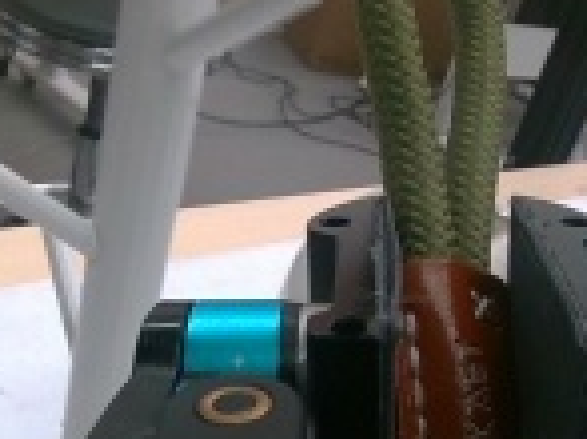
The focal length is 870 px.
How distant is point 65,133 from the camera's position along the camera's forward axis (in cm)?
193.9

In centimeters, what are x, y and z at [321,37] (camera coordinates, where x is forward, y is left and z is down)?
(283.2, -9.9, -58.5)

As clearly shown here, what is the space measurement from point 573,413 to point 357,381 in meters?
0.02

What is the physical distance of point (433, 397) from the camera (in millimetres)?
90

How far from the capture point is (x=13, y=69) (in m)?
2.09

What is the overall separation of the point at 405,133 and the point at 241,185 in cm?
192.2

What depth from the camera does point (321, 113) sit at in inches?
100.96

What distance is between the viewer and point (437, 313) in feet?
0.31

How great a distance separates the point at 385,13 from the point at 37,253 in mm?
373

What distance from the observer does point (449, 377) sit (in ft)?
0.30

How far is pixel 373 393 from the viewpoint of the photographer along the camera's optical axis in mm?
80

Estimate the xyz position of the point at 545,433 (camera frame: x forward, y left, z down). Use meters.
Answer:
(0.083, -0.025, 0.021)

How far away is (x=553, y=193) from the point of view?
725 millimetres

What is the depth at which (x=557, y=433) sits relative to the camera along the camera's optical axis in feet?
0.26

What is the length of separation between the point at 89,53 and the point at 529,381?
104.8 cm

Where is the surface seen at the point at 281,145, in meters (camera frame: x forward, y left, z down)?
(2.292, 0.024, -0.191)

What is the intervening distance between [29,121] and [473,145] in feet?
6.38

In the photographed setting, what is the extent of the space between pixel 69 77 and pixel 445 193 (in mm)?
2021
